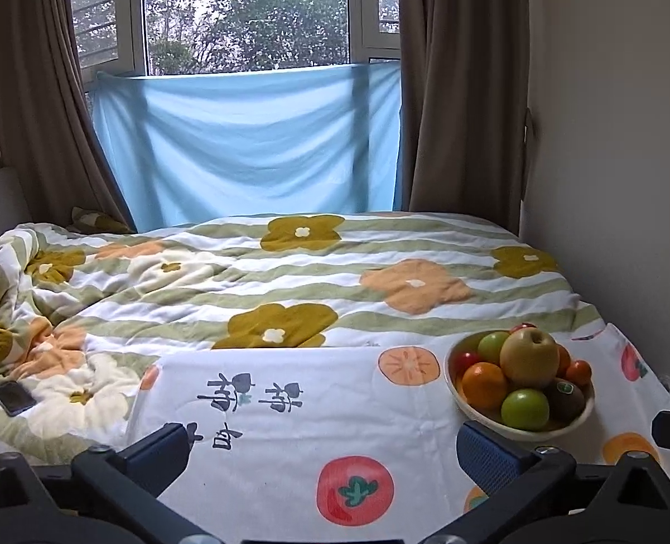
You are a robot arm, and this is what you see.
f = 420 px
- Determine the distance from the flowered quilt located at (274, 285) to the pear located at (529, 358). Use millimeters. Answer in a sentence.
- Measured in 3D, the distance from the flowered quilt located at (274, 285) to the pear located at (529, 358) is 792 mm.
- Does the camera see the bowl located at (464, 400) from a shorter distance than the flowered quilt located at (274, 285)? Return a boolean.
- true
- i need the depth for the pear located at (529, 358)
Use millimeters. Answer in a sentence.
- The pear located at (529, 358) has a depth from the camera of 420 mm.
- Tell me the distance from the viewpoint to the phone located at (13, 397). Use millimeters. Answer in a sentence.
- The z-distance from the camera to the phone located at (13, 397) is 702 mm.
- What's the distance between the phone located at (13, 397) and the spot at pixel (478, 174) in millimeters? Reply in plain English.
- Straight-line distance, the phone located at (13, 397) to the spot at pixel (478, 174): 1769 mm.
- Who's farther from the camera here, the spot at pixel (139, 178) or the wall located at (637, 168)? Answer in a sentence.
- When the spot at pixel (139, 178) and the wall located at (637, 168) are compared by camera distance, the farther is the spot at pixel (139, 178).
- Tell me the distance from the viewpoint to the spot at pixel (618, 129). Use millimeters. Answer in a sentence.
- The camera's distance to the spot at pixel (618, 129) comes out to 991 mm.
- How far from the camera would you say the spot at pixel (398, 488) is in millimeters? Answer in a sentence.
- The estimated depth of the spot at pixel (398, 488) from the camera is 367 mm.
